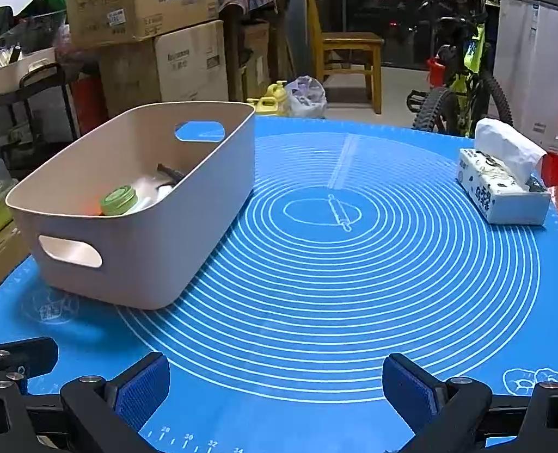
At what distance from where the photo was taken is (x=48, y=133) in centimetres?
121.8

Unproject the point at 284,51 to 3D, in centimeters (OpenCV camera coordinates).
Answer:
(3.1, -97.8, 212.0)

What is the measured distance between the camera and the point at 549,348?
0.987 feet

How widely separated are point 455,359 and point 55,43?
1395 millimetres

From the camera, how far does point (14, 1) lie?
42.41 inches

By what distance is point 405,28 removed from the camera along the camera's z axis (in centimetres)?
295.4

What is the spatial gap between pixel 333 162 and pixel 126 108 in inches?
33.40

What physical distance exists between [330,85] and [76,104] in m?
1.92

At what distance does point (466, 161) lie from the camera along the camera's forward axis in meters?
0.53

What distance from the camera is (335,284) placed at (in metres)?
0.39

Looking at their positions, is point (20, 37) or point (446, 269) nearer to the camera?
point (446, 269)

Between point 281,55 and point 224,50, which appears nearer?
point 224,50

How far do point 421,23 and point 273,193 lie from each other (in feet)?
10.04

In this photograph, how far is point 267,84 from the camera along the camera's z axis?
193.4cm

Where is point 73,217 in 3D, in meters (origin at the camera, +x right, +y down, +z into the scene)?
(-0.168, -0.011, 0.303)

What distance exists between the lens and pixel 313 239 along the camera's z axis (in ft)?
1.51

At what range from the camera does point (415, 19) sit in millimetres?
2889

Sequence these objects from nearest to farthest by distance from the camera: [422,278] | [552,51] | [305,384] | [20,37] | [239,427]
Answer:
[239,427] → [305,384] → [422,278] → [20,37] → [552,51]

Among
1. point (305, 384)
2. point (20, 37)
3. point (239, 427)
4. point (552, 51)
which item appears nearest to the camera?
point (239, 427)

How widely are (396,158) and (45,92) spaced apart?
1.13 meters

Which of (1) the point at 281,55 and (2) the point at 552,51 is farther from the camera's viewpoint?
(1) the point at 281,55

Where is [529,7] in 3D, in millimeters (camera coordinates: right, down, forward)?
(974, -897, 1209)

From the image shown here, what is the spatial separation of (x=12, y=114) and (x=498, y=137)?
146.7cm
